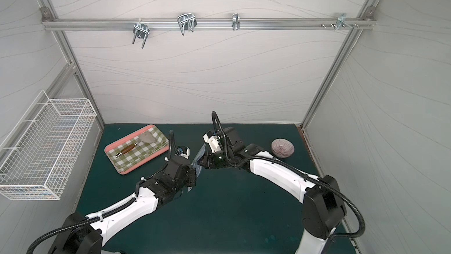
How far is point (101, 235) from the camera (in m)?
0.427
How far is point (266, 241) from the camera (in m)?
0.835
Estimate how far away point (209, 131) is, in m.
0.812
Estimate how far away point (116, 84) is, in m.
1.043
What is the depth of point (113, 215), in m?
0.479
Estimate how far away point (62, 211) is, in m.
0.888
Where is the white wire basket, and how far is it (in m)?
(55, 131), 0.770 m
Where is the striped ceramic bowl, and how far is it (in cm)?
(282, 148), 111.6 cm
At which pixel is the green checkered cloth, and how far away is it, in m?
(142, 146), 1.132 m
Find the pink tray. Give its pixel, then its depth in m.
(126, 154), 1.092 m
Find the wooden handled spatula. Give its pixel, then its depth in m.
(146, 136), 1.157 m
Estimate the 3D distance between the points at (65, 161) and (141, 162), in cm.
44.5
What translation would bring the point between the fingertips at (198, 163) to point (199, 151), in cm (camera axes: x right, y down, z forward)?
0.6, -4.5, 1.6
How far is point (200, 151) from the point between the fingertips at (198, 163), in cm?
5.2
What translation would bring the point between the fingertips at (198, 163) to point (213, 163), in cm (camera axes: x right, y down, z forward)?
5.5, -0.8, -9.4
